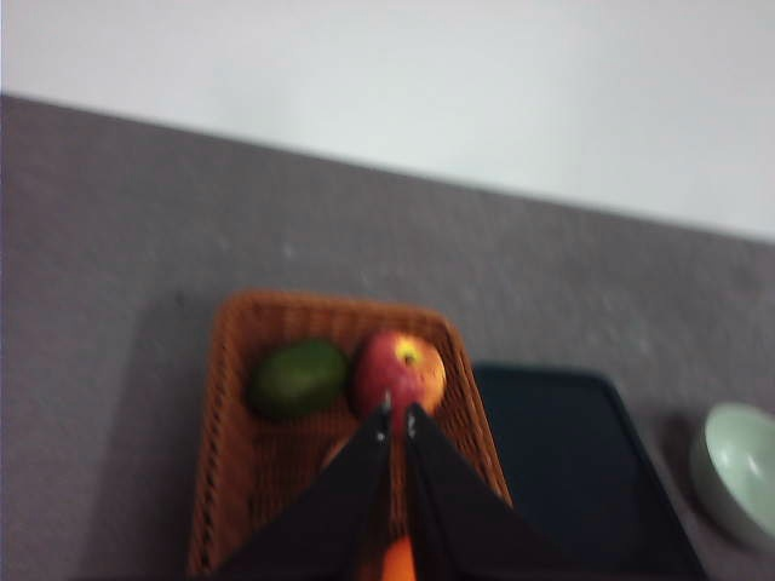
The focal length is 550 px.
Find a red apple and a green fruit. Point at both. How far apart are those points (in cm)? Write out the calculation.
Red apple: at (400, 363), depth ≈ 40.1 cm
Green fruit: at (299, 380), depth ≈ 38.7 cm
Offset in the image plane ≈ 7.1 cm
Depth offset = 40.1 - 38.7 = 1.4 cm
Straight-line distance = √(offset in the image plane² + depth offset²) = √(7.1² + 1.4²) = 7.2 cm
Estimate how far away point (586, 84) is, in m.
0.705
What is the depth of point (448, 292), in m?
0.605
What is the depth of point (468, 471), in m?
0.095
